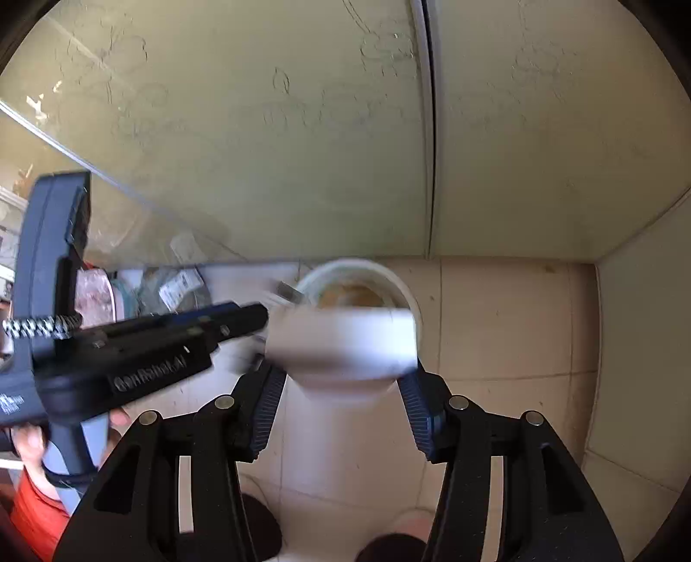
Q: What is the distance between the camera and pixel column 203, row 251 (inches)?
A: About 17.0 inches
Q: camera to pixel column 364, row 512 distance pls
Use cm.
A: About 38.4 centimeters
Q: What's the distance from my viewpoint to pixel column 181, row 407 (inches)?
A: About 21.7 inches
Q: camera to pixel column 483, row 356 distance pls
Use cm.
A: About 36.8 centimeters
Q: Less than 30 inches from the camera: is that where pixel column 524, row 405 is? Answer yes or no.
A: Yes
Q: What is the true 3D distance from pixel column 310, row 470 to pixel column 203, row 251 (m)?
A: About 0.466 meters
